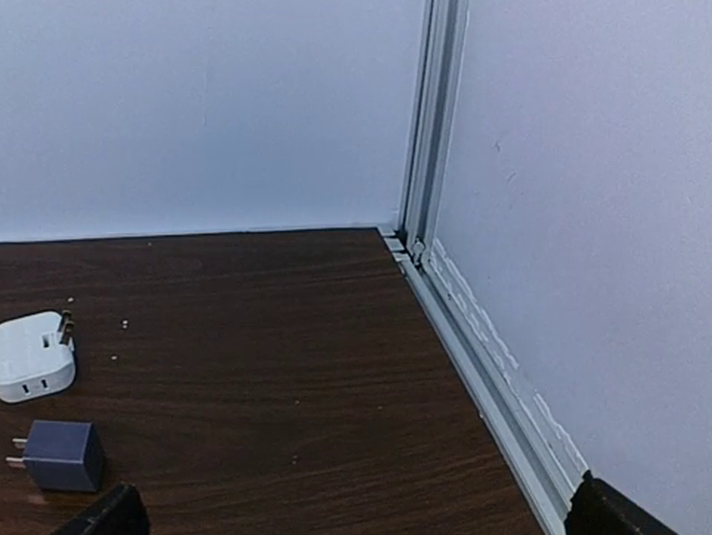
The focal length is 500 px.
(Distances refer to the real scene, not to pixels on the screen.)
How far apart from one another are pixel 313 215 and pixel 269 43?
0.568ft

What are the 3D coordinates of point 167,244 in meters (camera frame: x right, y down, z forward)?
(-0.166, -0.020, 0.421)

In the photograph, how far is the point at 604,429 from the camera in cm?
25.2

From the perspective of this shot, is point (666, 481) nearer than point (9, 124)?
Yes

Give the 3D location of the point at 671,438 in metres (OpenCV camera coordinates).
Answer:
(0.153, 0.084, 0.201)

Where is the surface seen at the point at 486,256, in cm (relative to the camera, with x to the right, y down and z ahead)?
(10.6, -0.9, 39.7)

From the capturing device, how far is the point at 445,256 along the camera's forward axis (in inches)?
18.60

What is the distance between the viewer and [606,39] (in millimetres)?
235

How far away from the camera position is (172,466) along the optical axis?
23.4 cm

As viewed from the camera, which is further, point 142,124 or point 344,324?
point 142,124

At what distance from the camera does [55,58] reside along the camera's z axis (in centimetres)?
35.2

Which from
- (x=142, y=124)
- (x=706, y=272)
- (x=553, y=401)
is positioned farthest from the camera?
(x=142, y=124)

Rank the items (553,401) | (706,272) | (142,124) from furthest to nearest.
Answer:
(142,124)
(553,401)
(706,272)

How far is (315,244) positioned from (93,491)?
0.936ft

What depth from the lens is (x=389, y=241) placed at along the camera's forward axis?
0.49 m

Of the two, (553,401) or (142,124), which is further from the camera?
(142,124)

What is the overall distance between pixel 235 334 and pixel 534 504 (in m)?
0.21

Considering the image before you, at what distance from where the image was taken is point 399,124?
18.27 inches

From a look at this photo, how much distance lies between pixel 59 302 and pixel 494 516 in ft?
1.08

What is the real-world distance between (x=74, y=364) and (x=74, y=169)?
21.1 cm

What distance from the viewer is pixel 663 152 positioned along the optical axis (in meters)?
0.21

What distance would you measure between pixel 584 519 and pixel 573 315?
0.713ft

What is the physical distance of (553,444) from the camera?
0.27 metres
